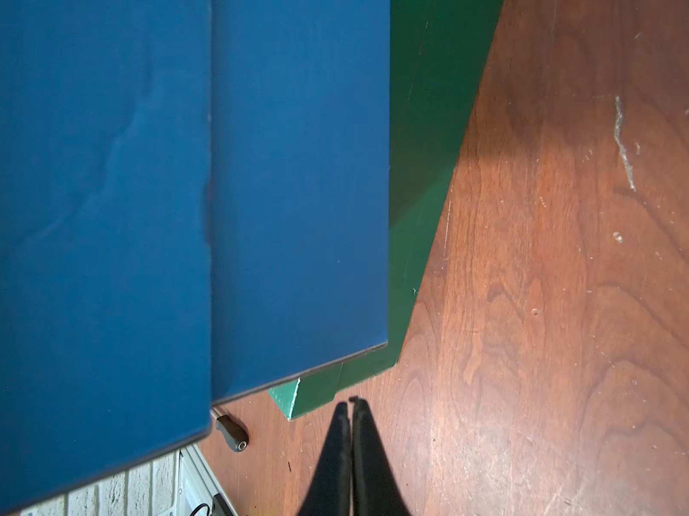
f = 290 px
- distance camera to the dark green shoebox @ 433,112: 7 in.
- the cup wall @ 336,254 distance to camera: No cup wall in this image.
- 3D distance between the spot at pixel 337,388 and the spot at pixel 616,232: 8 in.
